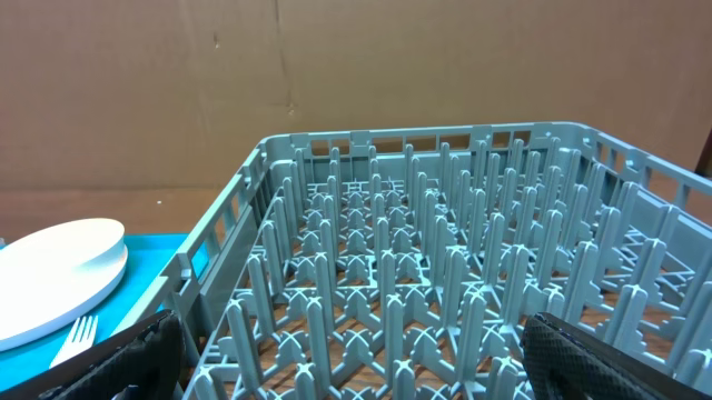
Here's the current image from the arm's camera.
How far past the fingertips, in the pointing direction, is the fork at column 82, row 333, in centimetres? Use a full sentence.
The approach-axis offset between the TCP and the fork at column 82, row 333 is 17 centimetres.
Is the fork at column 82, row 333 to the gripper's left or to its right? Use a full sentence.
Measured against the claw, the fork at column 82, row 333 lies left.
